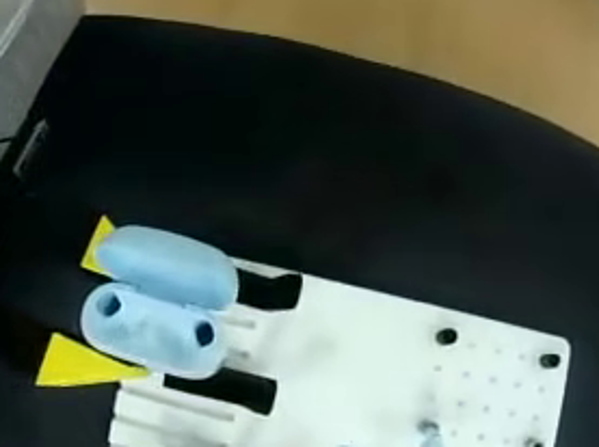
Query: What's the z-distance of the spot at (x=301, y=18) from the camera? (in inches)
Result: 52.6in.
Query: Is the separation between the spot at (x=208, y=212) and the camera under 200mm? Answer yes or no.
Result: No.
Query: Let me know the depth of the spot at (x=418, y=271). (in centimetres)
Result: 30.0cm.
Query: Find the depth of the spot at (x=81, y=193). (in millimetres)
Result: 319mm.
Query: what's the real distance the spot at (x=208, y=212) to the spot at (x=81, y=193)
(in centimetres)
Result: 10.4cm.
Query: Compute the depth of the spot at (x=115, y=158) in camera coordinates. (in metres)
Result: 0.328m.
